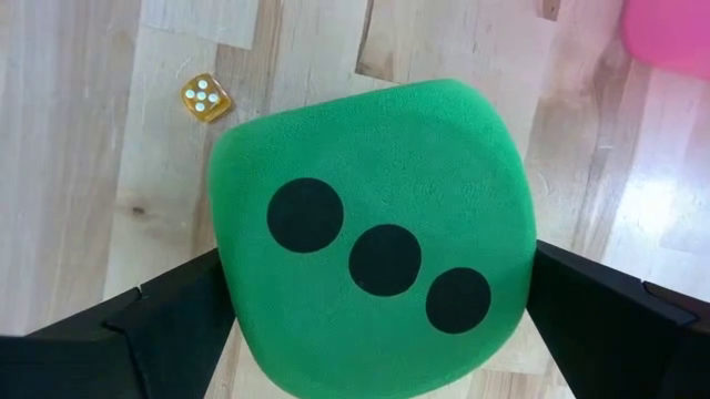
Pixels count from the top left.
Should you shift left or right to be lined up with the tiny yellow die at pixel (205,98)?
Left, judging by the image.
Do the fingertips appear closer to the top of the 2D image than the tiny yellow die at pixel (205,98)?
No.
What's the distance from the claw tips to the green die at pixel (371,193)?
The fingertips are 0.033 m from the green die at pixel (371,193).
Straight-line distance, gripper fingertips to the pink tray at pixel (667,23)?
0.177 m, roughly.
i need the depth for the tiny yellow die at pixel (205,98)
I'd say 0.141 m.
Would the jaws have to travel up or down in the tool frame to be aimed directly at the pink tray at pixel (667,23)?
To aim directly at the pink tray at pixel (667,23), the end effector must shift, in its own frame, up.
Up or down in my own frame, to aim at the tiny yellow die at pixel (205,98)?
Needs to go up.
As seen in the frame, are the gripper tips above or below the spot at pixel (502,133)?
The gripper tips appear below the spot at pixel (502,133) in the frame.
